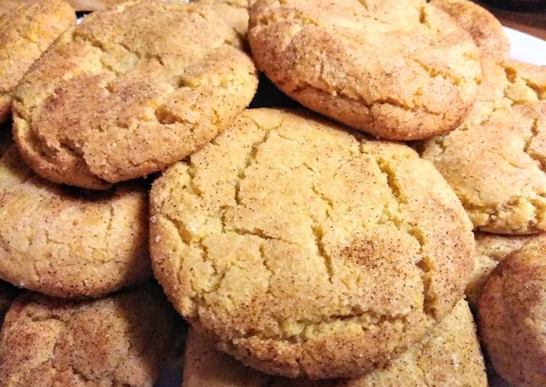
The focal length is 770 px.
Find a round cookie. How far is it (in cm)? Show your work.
Position in the image: (307, 244)
Opposite edges: (153, 218), (469, 273)
Size in pixels = √((469 - 153)² + (273 - 218)²) = 321 px
Actual size ≈ 7.8 cm
Depth = focal length · actual size / size in pixels = 770 · 7.8 / 321 = 18.7 cm
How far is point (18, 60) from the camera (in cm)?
22.8
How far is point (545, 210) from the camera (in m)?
0.204
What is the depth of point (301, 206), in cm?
19.3
